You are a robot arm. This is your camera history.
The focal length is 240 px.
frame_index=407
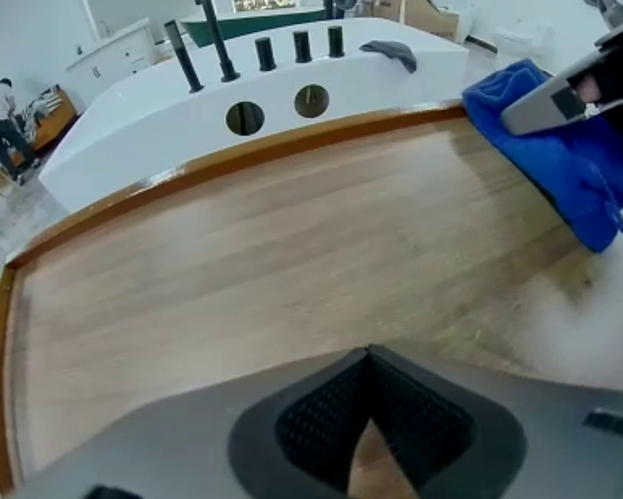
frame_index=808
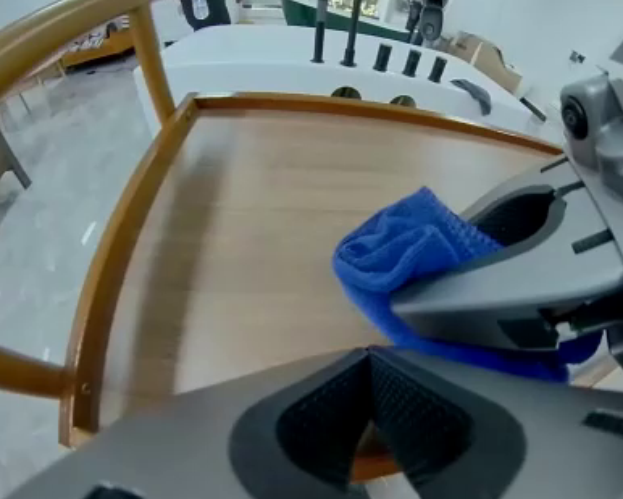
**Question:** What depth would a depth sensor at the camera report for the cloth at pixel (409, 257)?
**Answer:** Approximately 0.098 m.

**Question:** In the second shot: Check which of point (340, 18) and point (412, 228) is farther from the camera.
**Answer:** Point (340, 18) is the more distant one.

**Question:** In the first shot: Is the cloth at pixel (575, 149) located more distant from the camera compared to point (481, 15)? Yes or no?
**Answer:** no

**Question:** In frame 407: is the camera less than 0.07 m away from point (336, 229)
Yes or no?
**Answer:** no

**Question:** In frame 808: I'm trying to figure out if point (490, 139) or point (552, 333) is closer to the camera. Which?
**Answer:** It's point (552, 333).

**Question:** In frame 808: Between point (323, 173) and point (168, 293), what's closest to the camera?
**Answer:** That's point (168, 293).

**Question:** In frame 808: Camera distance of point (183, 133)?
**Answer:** Roughly 0.212 m.

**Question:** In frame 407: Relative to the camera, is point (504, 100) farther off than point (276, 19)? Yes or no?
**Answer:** no

